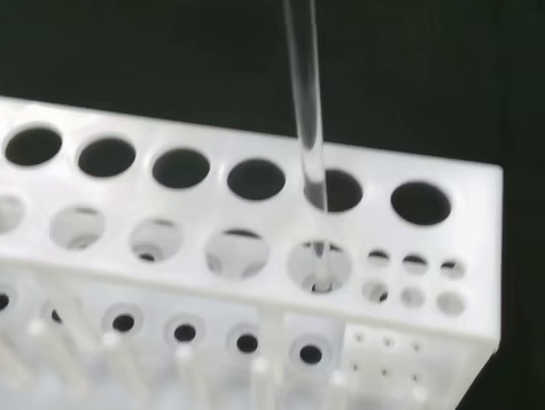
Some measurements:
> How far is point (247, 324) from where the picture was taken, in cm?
31.2 centimeters
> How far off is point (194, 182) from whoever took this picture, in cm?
36.1 centimeters
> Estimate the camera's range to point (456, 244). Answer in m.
0.238 meters
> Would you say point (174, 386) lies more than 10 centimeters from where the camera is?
yes
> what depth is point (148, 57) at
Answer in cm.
40.9 centimeters
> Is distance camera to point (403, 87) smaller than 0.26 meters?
no
